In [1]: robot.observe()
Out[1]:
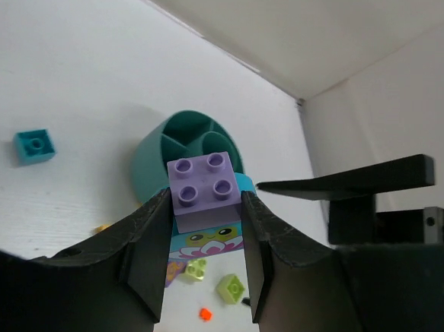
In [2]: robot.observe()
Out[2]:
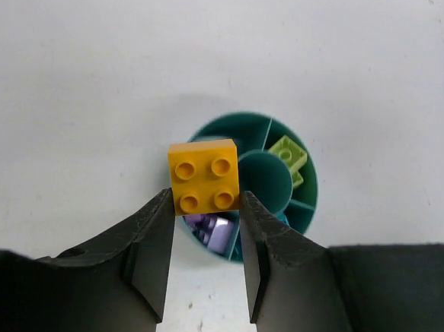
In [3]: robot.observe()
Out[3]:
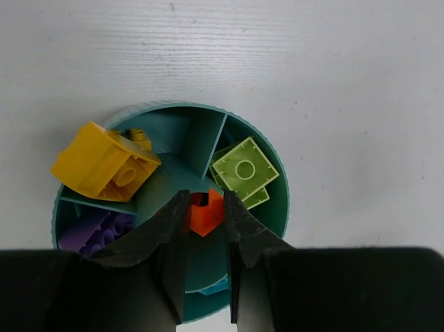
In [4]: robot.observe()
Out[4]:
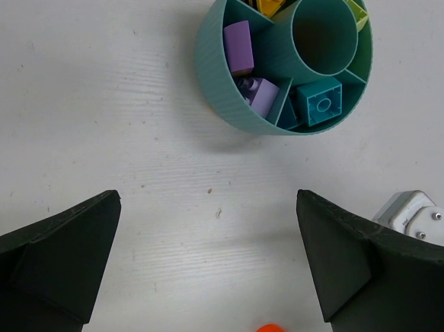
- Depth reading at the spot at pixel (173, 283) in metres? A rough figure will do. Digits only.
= 0.31
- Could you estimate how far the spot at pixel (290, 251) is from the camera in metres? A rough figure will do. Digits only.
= 0.37
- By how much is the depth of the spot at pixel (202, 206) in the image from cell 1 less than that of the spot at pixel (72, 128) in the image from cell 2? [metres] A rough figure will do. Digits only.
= 0.20
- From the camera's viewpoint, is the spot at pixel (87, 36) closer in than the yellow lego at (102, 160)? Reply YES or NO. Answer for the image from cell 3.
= NO
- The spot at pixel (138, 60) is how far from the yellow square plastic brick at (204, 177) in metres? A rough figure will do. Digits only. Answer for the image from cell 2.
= 0.28
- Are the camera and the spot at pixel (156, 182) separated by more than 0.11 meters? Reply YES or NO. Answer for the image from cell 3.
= YES
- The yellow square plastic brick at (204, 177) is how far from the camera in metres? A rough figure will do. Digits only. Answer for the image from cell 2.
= 0.14
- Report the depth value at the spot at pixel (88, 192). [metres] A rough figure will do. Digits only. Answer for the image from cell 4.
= 0.27
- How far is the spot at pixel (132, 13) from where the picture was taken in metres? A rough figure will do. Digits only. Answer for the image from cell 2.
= 0.37
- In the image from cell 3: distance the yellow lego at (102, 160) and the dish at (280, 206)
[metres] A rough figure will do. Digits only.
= 0.13
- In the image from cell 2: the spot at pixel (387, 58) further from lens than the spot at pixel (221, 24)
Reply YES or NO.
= YES
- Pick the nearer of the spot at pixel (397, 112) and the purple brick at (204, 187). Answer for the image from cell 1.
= purple brick at (204, 187)
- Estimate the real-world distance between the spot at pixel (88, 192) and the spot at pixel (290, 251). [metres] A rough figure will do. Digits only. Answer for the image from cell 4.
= 0.24
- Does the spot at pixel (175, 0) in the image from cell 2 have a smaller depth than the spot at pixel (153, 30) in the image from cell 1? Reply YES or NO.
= YES
